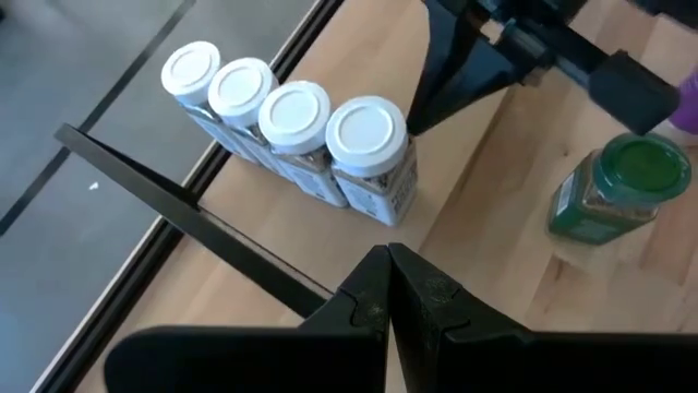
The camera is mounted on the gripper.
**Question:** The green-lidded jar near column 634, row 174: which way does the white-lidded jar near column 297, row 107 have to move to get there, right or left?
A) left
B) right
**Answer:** B

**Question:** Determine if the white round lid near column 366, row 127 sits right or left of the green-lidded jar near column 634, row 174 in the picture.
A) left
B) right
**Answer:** A

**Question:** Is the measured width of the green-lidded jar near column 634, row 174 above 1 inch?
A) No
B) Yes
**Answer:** B

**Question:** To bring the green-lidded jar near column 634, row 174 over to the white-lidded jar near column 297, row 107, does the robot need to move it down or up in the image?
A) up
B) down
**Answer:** A

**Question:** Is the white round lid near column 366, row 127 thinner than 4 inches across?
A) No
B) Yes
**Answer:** B

